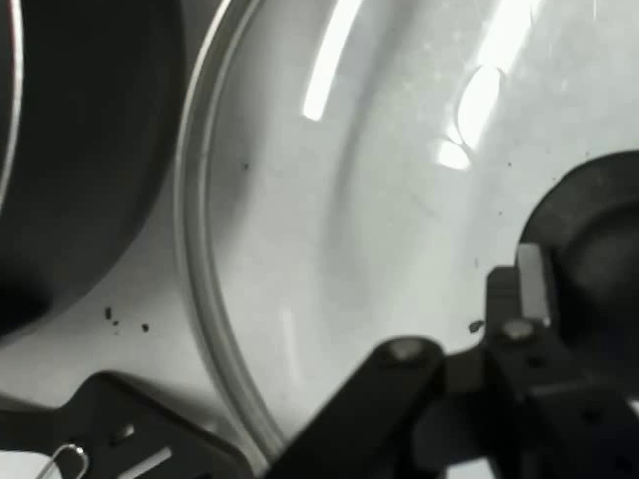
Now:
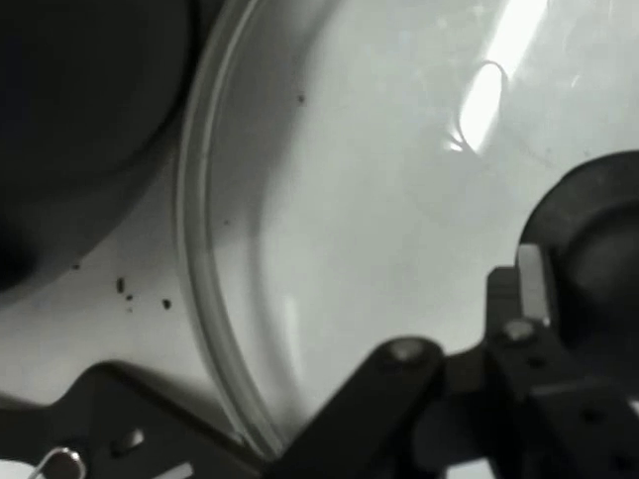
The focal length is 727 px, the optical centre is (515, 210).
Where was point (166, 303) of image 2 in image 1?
[145, 326]
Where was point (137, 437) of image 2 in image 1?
[129, 430]
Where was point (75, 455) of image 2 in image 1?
[80, 450]
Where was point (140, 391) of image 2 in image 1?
[133, 395]
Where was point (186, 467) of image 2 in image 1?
[167, 450]
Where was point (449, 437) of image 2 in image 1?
on the gripper
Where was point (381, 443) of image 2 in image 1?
on the gripper
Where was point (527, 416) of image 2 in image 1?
on the gripper
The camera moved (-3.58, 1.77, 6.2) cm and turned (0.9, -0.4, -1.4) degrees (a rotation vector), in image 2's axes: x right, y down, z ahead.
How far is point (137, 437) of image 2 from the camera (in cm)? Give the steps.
Same point in image 1: (129, 430)
Lens distortion: small
Without the rotation = (129, 430) rotated by (-0.9, 0.4, 1.4) degrees = (128, 432)
Shift in x = 128 - 137 = -9 px, too small to triangulate
Depth by eye: about 23.9 cm
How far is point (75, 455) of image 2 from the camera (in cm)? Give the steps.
Same point in image 1: (80, 450)
Lens distortion: small
Without the rotation = (80, 450) rotated by (-0.9, 0.4, 1.4) degrees = (79, 451)
Shift in x = 79 - 75 = 4 px, too small to triangulate
Depth by eye: about 24.1 cm
